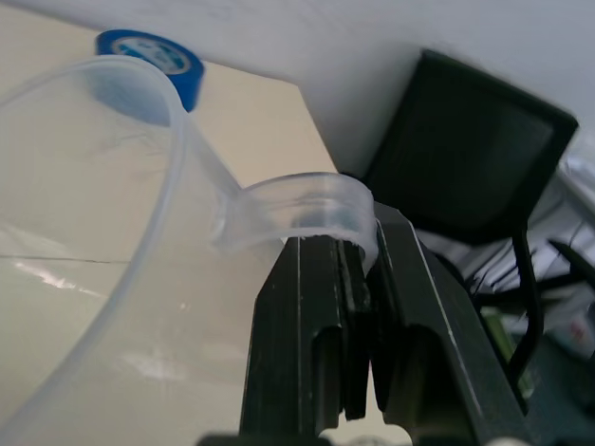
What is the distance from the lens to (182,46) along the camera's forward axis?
0.508 meters

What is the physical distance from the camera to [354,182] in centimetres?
8.3

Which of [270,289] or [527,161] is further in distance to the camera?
[527,161]

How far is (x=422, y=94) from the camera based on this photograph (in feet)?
2.625

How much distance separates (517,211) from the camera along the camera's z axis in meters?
0.923

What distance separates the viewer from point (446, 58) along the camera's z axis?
0.777 meters

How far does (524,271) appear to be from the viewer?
0.858 metres

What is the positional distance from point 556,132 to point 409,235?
0.979 m

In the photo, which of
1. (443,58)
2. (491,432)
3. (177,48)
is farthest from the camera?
(443,58)

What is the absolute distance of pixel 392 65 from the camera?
773 millimetres

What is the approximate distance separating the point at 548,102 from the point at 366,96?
421 millimetres

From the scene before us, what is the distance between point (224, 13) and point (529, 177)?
2.527 feet

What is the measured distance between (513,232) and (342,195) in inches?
40.04

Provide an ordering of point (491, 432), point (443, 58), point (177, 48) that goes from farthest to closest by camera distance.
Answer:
1. point (443, 58)
2. point (177, 48)
3. point (491, 432)

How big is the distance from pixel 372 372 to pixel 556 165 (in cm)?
100.5

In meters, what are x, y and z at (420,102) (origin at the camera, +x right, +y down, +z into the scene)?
(0.270, -0.263, 0.808)

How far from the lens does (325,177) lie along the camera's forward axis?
0.276 feet

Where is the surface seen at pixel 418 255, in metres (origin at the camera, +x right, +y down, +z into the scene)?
(0.022, 0.006, 0.067)

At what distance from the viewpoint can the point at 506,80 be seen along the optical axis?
2.724 ft

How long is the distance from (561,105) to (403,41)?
0.461 m

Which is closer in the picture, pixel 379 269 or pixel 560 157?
pixel 379 269

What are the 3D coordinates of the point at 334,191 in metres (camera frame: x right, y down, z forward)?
(0.008, -0.007, 0.079)
